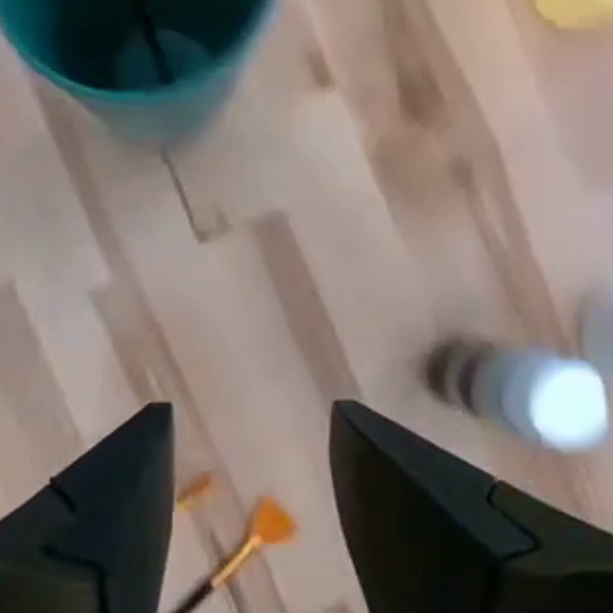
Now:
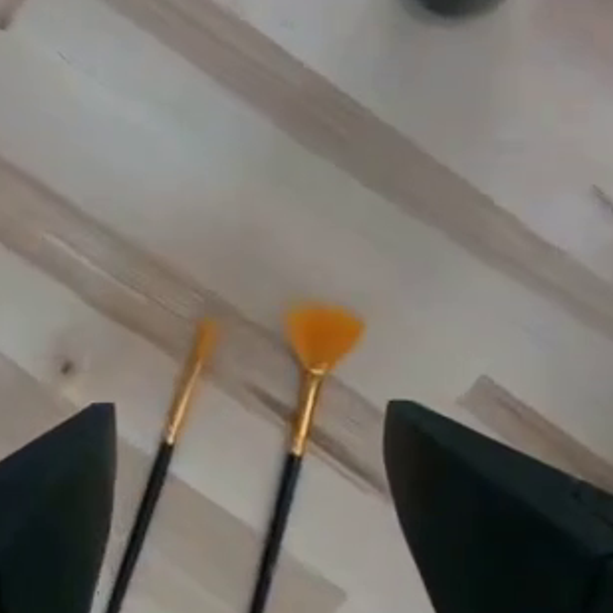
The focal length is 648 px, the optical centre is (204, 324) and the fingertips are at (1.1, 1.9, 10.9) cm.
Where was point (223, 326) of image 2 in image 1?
[217, 484]
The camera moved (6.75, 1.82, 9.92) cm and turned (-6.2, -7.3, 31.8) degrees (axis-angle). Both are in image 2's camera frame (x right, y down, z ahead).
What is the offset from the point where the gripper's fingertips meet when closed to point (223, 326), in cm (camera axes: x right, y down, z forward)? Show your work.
Same point in image 1: (217, 484)
Lens distortion: small
With the camera's turn undone = (217, 484) rotated by (6.2, 7.3, -31.8) degrees = (359, 364)
Disparity in x = 359 − 223 = 136 px
Pixels from centre = 359 − 204 = 155 px
Depth = (focal length × move right − pixels from centre × move ahead) / disparity = (648 × 6.75 − 155 × 9.92) / 136 = (4374 − 1537.6) / 136 = 2836.4 / 136 = 20.9 cm
Right of the camera = (x − centre x) × depth / focal length = (223 − 204) × 20.9 / 648 = 0.6 cm
Down from the camera = (y − centre y) × depth / focal length = (326 − 324) × 20.9 / 648 = 0.1 cm
Offset = (right, down, depth) − fingertips = (0.6, 0.1, 20.9) − (1.1, 1.9, 10.9) = (-0.5, -1.8, 10.0) cm
Between the fingers? no
